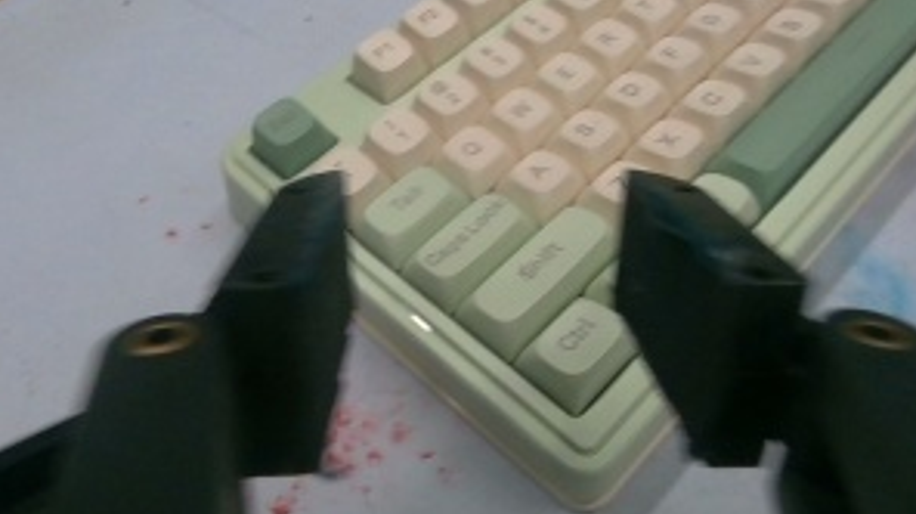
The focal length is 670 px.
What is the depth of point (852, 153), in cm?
16.9
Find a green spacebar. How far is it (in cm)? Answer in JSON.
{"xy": [784, 137], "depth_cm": 16.6}
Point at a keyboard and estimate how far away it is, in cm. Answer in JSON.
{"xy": [725, 44], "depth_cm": 19.0}
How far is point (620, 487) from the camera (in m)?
0.15
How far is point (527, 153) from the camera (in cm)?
18.0
